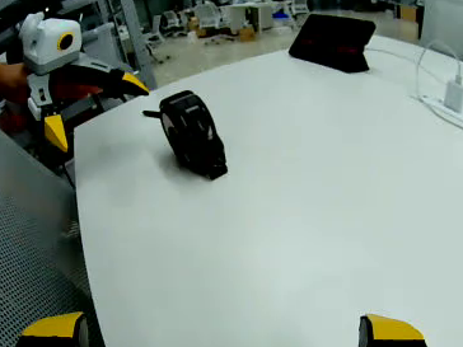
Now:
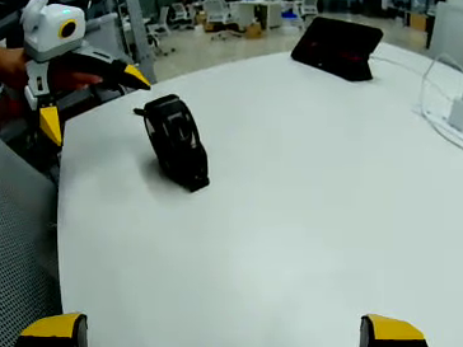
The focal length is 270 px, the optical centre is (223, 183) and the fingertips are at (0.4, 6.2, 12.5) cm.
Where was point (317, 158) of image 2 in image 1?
[325, 143]
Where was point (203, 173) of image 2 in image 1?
[221, 162]
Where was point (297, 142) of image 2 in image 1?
[304, 130]
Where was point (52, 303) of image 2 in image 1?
[78, 301]
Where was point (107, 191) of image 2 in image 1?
[126, 186]
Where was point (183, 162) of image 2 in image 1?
[202, 152]
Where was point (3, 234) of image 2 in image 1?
[23, 234]
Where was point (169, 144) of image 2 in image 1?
[188, 135]
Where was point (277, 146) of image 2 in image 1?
[287, 135]
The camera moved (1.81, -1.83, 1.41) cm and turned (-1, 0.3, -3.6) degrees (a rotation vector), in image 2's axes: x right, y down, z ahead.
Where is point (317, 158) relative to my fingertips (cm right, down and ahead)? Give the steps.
Same point in image 1: (325, 143)
Lens distortion: too large to triangulate
Depth by eye ~ 30.0 cm
Right of the camera ~ 10.9 cm
Down from the camera ~ -3.0 cm
Offset = (right, down, depth) - fingertips = (10.9, -3.0, 30.0) - (0.4, 6.2, 12.5) = (10.5, -9.2, 17.5) cm
Between the fingers? no
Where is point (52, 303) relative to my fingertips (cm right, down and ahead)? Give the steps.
Same point in image 1: (78, 301)
Lens distortion: too large to triangulate
Depth by eye ~ 21.9 cm
Right of the camera ~ -17.8 cm
Down from the camera ~ 12.4 cm
Offset = (right, down, depth) - fingertips = (-17.8, 12.4, 21.9) - (0.4, 6.2, 12.5) = (-18.2, 6.2, 9.4) cm
Between the fingers? no
